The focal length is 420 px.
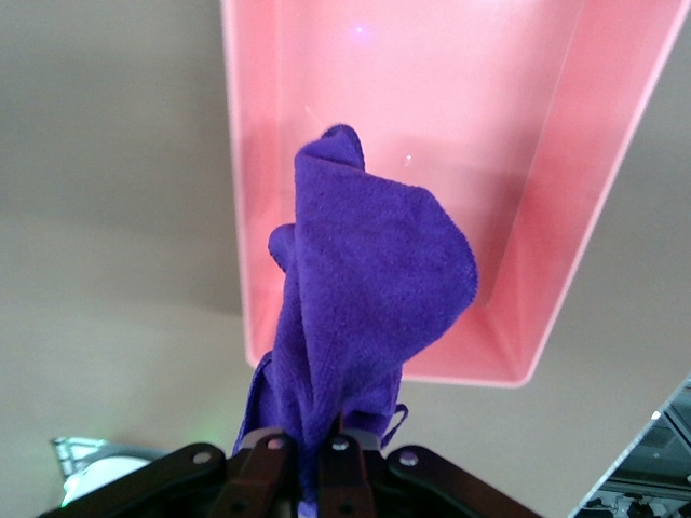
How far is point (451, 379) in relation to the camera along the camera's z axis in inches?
14.27

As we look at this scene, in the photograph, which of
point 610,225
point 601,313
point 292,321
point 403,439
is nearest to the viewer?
point 292,321

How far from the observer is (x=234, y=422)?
54.9 centimetres

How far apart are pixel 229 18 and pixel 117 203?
0.781ft

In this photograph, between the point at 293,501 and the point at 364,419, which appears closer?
the point at 293,501

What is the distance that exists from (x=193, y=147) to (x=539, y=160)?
0.296 metres

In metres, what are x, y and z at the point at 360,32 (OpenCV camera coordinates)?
(0.009, -0.171, 0.311)

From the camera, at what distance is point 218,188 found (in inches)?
14.94

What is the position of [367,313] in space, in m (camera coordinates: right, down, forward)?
(0.006, 0.017, 0.138)

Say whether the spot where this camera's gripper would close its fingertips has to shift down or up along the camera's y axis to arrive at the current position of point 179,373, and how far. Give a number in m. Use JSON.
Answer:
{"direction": "down", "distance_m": 0.078}

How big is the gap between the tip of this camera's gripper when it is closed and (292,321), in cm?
4.6

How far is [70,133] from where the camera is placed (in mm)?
355

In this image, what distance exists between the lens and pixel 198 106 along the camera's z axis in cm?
34.2

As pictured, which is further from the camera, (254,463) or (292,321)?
(292,321)

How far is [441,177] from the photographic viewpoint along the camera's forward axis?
0.368 metres

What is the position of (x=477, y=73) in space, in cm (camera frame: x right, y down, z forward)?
(10.1, -14.6, 32.4)

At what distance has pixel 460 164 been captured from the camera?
362 millimetres

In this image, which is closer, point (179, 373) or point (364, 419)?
point (364, 419)

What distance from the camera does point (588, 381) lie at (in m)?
0.499

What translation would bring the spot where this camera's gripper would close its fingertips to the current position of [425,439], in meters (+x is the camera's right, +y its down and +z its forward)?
(0.116, 0.182, 0.398)

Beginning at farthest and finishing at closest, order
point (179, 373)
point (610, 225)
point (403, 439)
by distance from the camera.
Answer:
point (403, 439), point (179, 373), point (610, 225)

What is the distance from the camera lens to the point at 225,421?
0.548 m

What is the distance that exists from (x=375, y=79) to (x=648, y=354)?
43.5 centimetres

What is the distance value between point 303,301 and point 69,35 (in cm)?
32.5

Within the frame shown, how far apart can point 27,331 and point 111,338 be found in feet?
0.313

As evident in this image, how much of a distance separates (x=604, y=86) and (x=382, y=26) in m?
0.159

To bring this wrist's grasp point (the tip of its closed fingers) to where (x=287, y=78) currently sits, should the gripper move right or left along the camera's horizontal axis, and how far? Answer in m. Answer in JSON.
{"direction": "left", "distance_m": 0.037}
